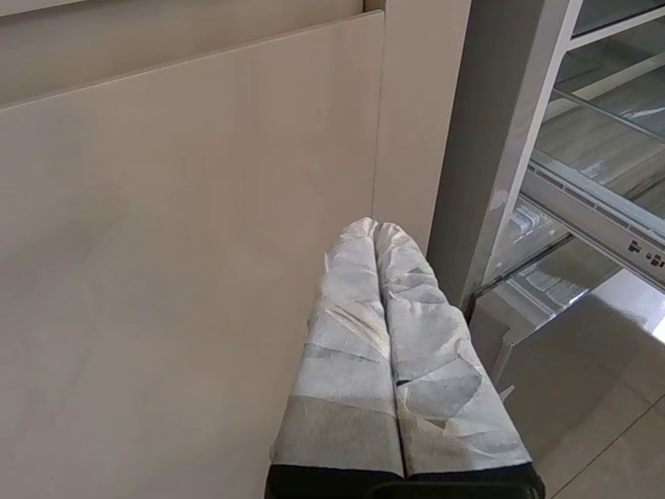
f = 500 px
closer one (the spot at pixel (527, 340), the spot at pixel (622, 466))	spot at pixel (527, 340)
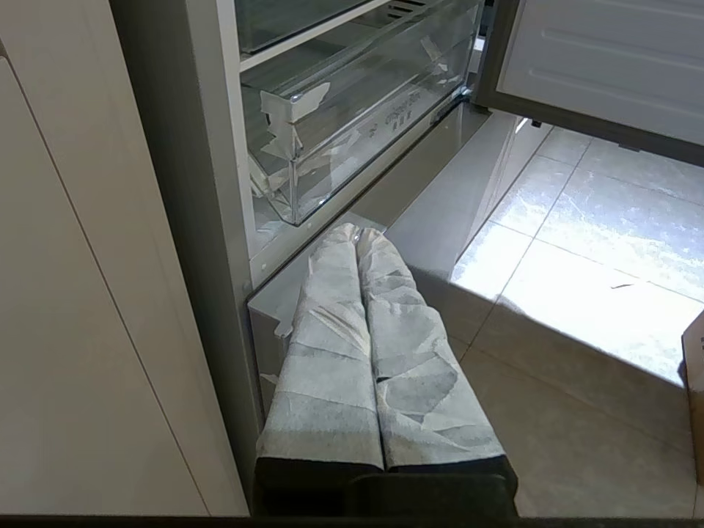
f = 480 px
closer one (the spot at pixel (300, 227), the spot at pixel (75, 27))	spot at pixel (75, 27)
